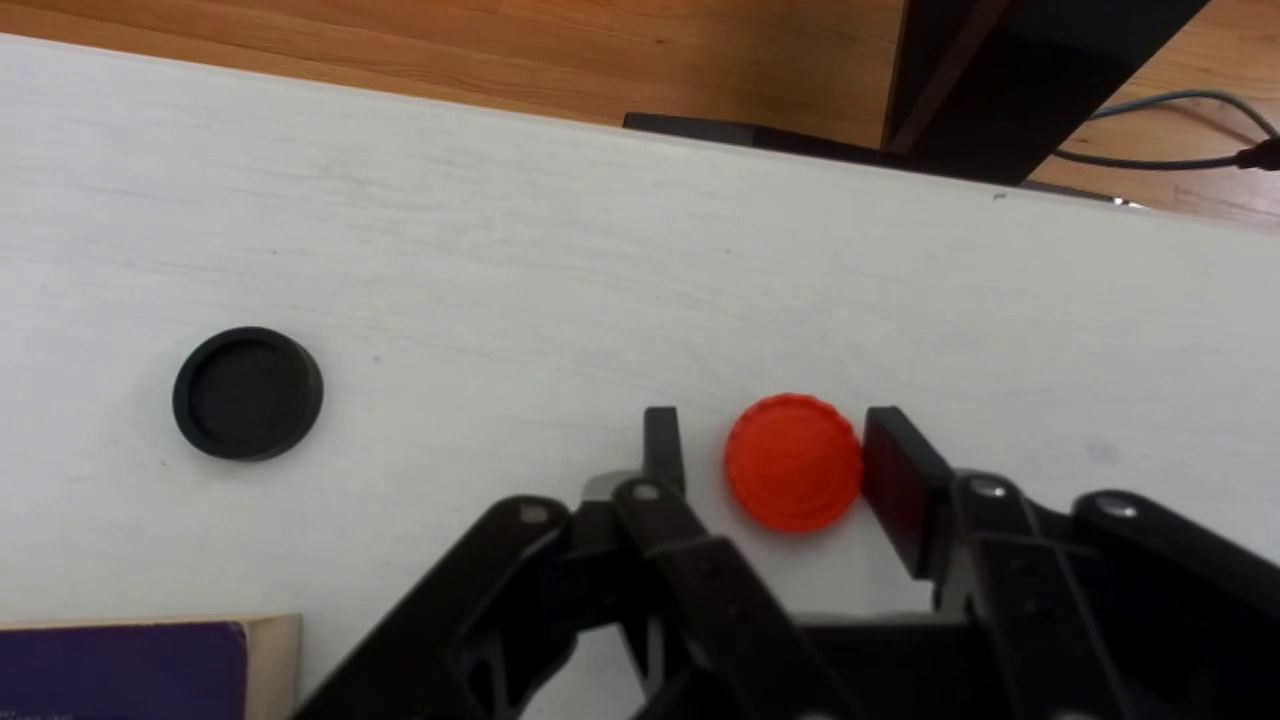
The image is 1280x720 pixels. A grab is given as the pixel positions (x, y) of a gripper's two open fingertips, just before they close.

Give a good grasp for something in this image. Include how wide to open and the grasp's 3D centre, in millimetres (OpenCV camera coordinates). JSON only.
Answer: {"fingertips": [[197, 504], [306, 296]], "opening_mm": 54, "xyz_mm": [-93, 8, 174]}

